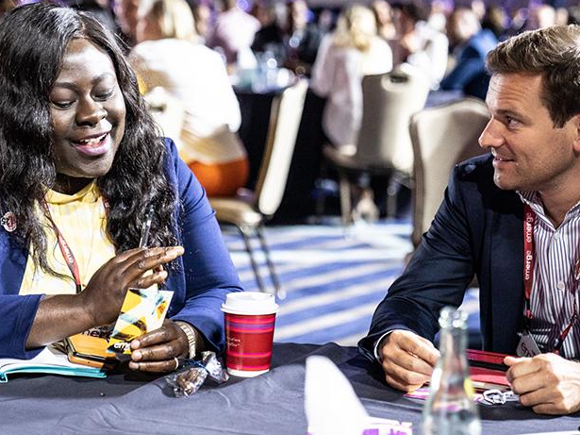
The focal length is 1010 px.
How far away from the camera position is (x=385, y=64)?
7.26 metres

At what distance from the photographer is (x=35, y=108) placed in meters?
1.75

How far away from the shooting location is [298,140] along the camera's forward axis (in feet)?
21.9

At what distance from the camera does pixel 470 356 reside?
1.61 meters

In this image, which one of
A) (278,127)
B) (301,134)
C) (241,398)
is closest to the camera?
(241,398)

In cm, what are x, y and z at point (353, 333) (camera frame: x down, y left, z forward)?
(49, -27, 429)

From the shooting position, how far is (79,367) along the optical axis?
5.09 feet

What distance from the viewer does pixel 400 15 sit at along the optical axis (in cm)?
907

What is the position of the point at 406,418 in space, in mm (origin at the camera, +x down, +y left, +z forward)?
(279, -161, 1394)

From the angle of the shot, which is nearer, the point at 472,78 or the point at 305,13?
the point at 472,78

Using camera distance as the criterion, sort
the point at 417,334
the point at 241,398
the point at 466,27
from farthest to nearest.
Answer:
the point at 466,27, the point at 417,334, the point at 241,398

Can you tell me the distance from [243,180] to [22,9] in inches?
116

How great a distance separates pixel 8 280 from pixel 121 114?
1.17ft

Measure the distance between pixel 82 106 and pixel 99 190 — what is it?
0.18m

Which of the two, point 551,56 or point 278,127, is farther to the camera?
point 278,127

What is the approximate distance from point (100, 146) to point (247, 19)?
8.80 meters

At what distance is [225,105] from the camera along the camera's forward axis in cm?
479

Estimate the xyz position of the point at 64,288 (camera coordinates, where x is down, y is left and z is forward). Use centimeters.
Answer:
(12, 39, 176)

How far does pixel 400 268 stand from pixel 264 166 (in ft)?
4.89

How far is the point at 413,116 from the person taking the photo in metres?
3.45

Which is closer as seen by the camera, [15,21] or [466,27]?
[15,21]

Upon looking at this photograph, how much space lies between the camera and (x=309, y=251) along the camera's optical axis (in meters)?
6.02

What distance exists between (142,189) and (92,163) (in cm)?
11
